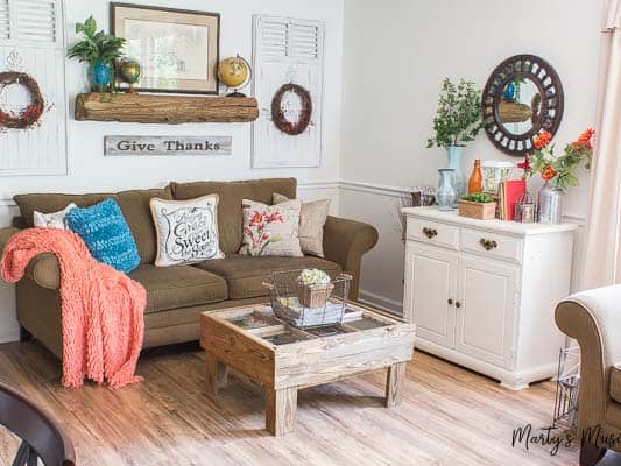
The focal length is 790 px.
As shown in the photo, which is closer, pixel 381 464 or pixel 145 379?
pixel 381 464

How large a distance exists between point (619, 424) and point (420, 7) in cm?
309

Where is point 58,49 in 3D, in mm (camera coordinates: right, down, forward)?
(-1486, -1083, 4667)

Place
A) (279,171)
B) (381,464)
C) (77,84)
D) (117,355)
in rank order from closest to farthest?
(381,464) < (117,355) < (77,84) < (279,171)

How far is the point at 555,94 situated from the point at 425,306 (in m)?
1.38

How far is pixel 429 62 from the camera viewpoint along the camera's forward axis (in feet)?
16.8

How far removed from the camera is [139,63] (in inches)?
193

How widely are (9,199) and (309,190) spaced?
2144mm

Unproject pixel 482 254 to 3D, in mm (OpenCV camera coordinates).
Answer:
(915, 114, 4189)

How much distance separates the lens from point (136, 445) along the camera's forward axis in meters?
3.32

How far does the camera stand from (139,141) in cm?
503

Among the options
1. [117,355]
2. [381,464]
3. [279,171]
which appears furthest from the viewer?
[279,171]

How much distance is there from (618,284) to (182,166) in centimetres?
287

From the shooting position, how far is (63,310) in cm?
386

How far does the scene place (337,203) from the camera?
602 centimetres

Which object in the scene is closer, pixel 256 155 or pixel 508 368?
pixel 508 368

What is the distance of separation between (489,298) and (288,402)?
133cm

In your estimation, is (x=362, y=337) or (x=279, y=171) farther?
(x=279, y=171)

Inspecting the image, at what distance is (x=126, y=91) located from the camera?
488cm

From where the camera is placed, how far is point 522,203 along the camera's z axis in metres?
4.20

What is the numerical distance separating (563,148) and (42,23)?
9.98 ft

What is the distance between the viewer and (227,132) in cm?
537

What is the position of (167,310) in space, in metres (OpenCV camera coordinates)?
(-0.78, 0.42, 4.29)
